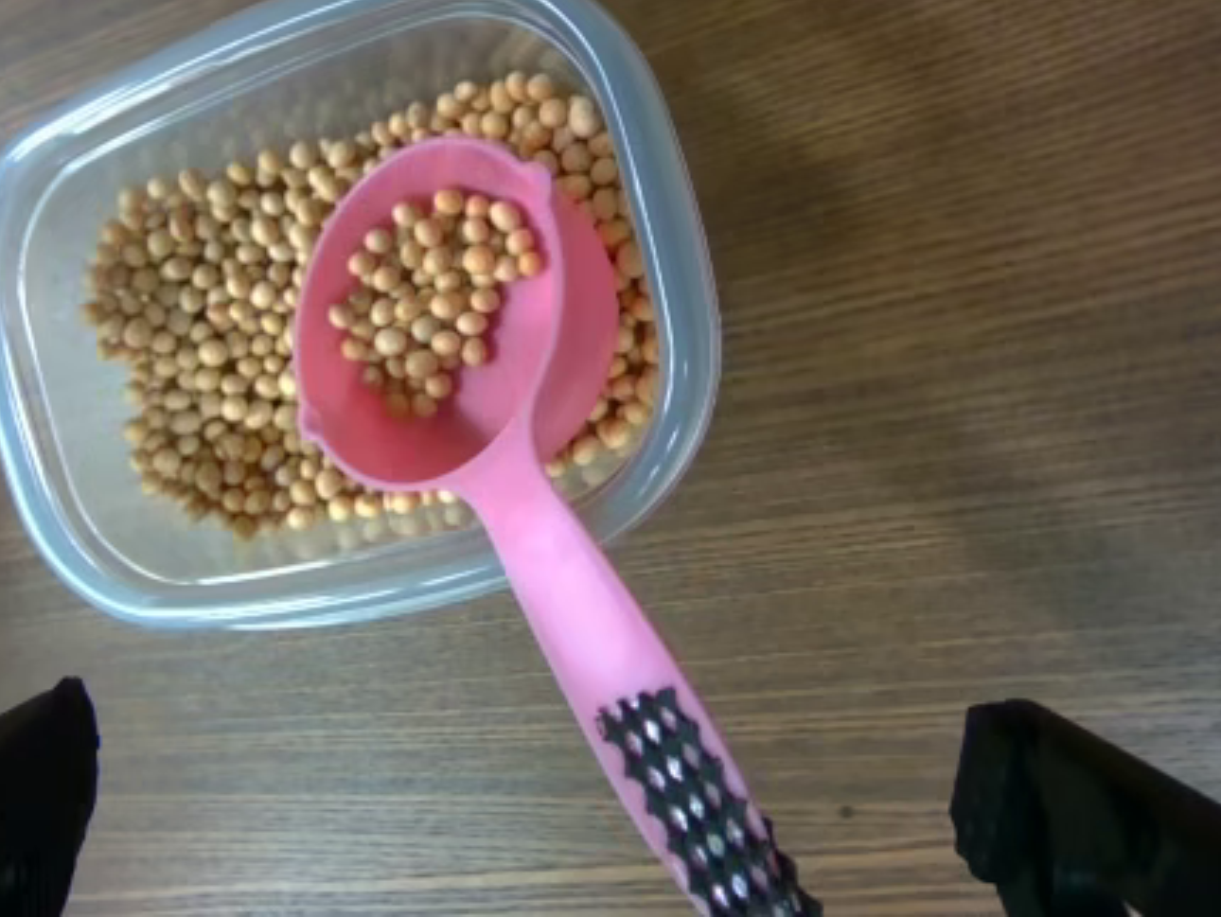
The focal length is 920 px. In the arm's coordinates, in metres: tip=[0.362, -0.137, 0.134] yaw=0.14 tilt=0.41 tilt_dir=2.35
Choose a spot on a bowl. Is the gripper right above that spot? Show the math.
Bowl: at (364, 41)
Spot straight below the gripper: (690, 485)
Error right in the picture ≈ -0.057 m
Error up in the picture ≈ 0.096 m
Picture right, in the arm's axes = (cos(yaw), sin(yaw)) = (cos(0.14), sin(0.14)) = (0.990, 0.140)
Picture up, in the arm's axes = (-sin(yaw), cos(yaw)) = (-0.140, 0.990)
Move = error right · picture right + error up · picture up = -0.057 · (0.990, 0.140) + 0.096 · (-0.140, 0.990) = (-0.070, 0.087) m
Goal = tip + move = (0.362, -0.137) + (-0.070, 0.087) = (0.292, -0.050) m
Length of the move = √((-0.070)² + 0.087²) = 0.112 m
Lined up (within 0.02 m)? 0.112 ≥ 0.02, so no
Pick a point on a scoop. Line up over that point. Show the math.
Scoop: at (623, 674)
Spot straight below the gripper: (690, 485)
Error right in the picture ≈ -0.002 m
Error up in the picture ≈ -0.016 m
Picture right, in the arm's axes = (cos(yaw), sin(yaw)) = (cos(0.14), sin(0.14)) = (0.990, 0.140)
Picture up, in the arm's axes = (-sin(yaw), cos(yaw)) = (-0.140, 0.990)
Move = error right · picture right + error up · picture up = -0.002 · (0.990, 0.140) + (-0.016) · (-0.140, 0.990) = (0.000, -0.016) m
Goal = tip + move = (0.362, -0.137) + (0.000, -0.016) = (0.362, -0.153) m
Length of the move = √(0.000² + (-0.016)²) = 0.016 m
Already lined up (within 0.02 m)? 0.016 < 0.02, so yes
